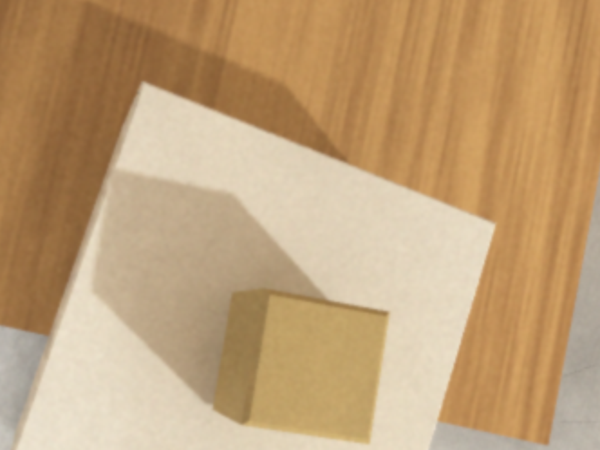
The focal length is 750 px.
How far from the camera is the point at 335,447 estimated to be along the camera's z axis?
0.675ft

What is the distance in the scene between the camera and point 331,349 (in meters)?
0.17

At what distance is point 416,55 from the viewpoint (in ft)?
0.94

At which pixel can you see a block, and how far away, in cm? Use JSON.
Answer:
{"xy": [300, 365], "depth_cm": 17.2}

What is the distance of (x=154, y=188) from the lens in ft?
0.65

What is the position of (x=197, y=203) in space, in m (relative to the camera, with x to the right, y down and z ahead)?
(-0.027, -0.006, 0.201)

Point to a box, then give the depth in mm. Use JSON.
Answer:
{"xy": [167, 322], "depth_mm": 194}

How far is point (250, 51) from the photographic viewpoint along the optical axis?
267 mm

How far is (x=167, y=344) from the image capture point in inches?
7.62

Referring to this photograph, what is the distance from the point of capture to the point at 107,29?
0.25m

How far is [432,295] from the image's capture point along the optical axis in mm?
221
